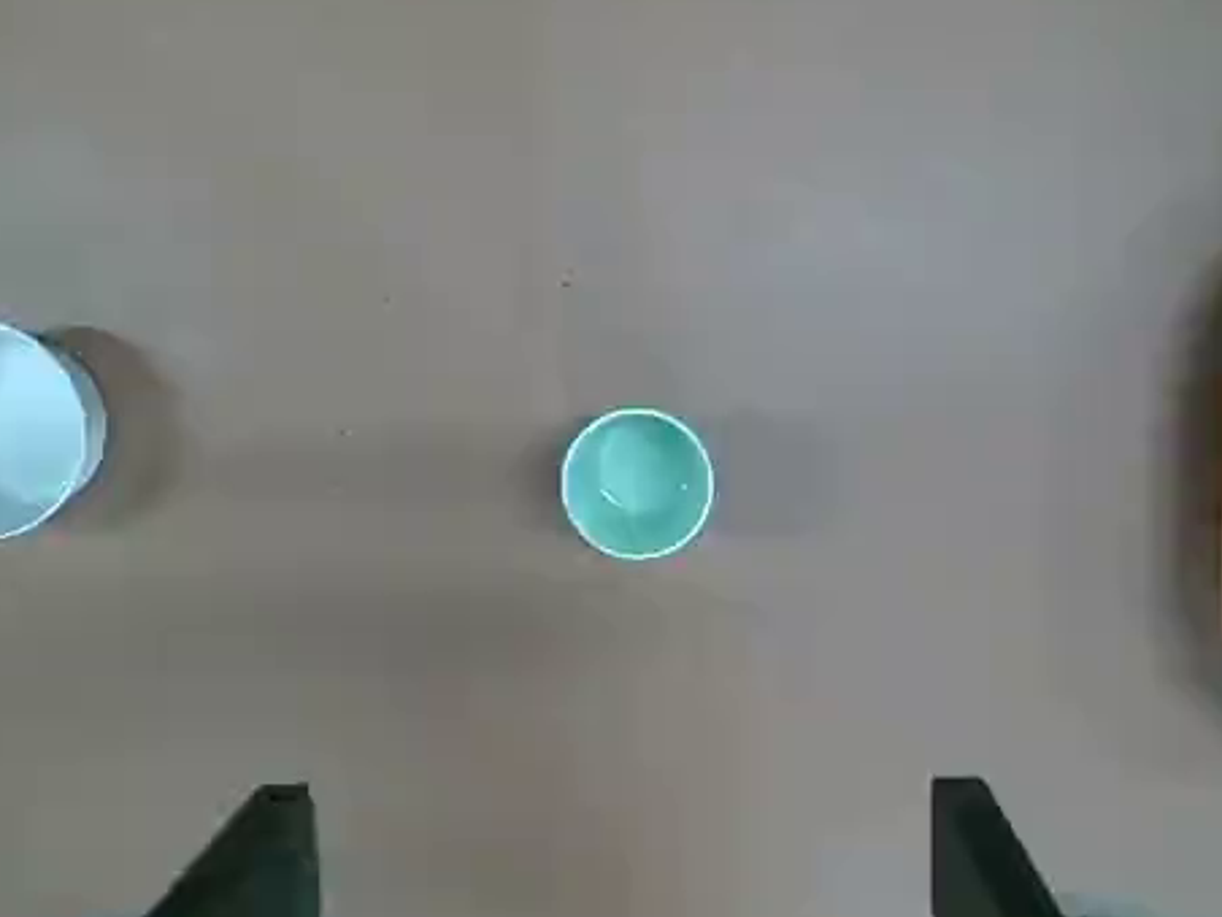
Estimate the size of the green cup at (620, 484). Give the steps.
Actual span ≈ 8.1 cm
Opposite edges: (560, 484), (712, 484)
Apparent span = 712 - 560 = 152 px
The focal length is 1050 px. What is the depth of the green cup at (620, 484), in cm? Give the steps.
Depth = focal length * actual span / apparent span = 1050 * 8.1 / 152 = 56.0 cm
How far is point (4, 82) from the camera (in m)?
0.590
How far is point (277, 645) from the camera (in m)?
0.617
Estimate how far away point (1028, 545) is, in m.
0.618
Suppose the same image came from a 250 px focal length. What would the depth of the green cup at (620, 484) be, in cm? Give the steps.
Depth = focal length * actual span / apparent span = 250 * 8.1 / 152 = 13.3 cm
